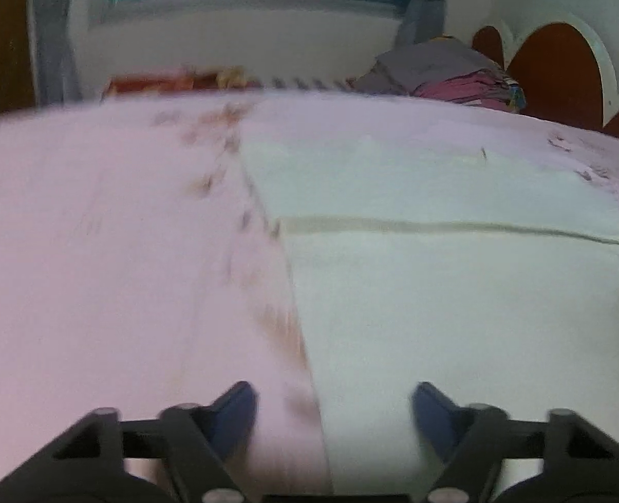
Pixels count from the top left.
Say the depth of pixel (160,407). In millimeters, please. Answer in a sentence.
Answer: Pixel (160,407) is at a depth of 153 millimeters.
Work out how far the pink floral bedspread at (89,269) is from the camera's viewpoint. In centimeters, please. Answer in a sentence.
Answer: The pink floral bedspread at (89,269) is at a depth of 22.0 centimeters.
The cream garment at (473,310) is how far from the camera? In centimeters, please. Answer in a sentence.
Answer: The cream garment at (473,310) has a depth from the camera of 21.3 centimeters.
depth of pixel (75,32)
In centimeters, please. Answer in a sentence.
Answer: Pixel (75,32) is at a depth of 137.9 centimeters.
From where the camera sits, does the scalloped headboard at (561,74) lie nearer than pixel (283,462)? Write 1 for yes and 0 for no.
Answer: 0
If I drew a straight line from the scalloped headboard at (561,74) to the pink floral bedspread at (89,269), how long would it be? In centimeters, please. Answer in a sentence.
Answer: Going straight from the scalloped headboard at (561,74) to the pink floral bedspread at (89,269) covers 171.9 centimeters.
